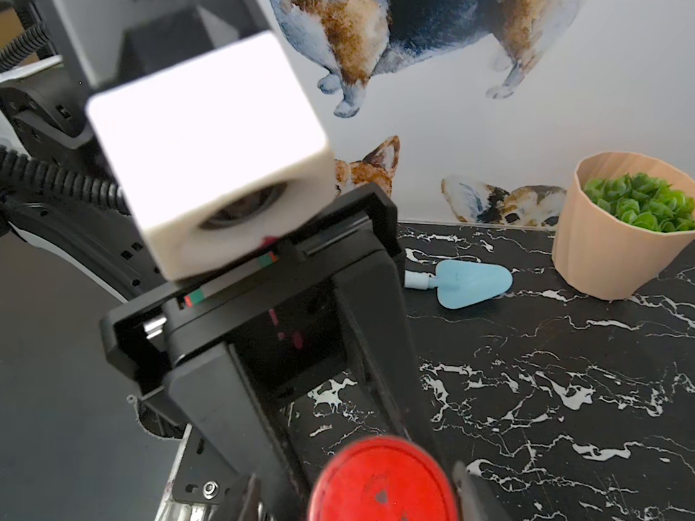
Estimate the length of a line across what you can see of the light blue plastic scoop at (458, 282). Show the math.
True span ≈ 5.9 cm
Edge pixels: (458, 260), (458, 307)
Apparent span = 307 - 260 = 47 px
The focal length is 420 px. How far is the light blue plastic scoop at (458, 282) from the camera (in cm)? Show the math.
Distance from the camera = focal length · true span / apparent span = 420 · 5.9 / 47 = 52.7 cm
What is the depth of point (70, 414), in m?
0.41
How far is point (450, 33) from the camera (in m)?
0.47
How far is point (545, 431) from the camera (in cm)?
40.1
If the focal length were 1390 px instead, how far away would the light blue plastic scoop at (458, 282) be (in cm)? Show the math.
Distance from the camera = focal length · true span / apparent span = 1390 · 5.9 / 47 = 174.5 cm
